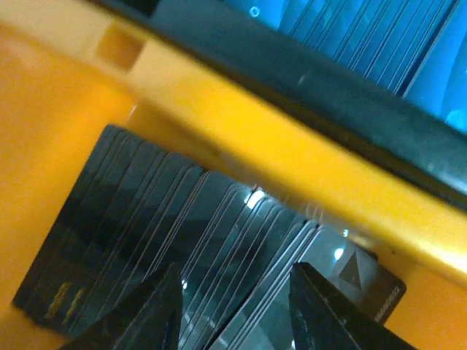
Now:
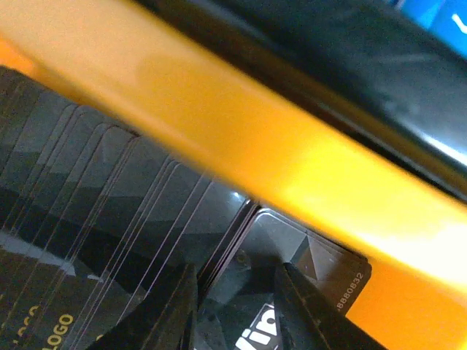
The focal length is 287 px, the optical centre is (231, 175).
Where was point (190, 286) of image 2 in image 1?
on the gripper
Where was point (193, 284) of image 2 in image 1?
on the gripper
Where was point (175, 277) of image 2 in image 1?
on the gripper
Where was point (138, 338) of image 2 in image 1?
on the gripper
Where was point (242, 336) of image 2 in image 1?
out of view
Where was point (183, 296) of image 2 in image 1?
on the gripper
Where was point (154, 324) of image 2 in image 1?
on the gripper
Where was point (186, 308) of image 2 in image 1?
on the gripper
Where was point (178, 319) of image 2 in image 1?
on the gripper
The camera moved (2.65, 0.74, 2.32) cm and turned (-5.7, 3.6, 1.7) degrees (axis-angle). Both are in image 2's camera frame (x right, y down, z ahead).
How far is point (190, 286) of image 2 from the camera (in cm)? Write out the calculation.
Match in image 1: it moves with the camera, so can't triangulate
Estimated depth ≈ 8.6 cm
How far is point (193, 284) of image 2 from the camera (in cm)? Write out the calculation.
Match in image 1: it moves with the camera, so can't triangulate
Estimated depth ≈ 8.7 cm
